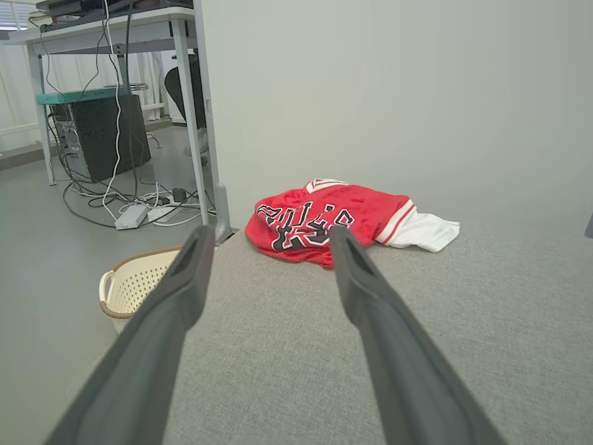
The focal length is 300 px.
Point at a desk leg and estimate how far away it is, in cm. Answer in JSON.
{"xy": [179, 33], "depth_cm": 108.0}
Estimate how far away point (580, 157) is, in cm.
60.0
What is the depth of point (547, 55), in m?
0.563
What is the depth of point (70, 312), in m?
0.952
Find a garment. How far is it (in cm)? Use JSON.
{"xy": [294, 218], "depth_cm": 43.3}
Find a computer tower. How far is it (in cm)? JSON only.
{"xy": [86, 118], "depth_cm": 179.8}
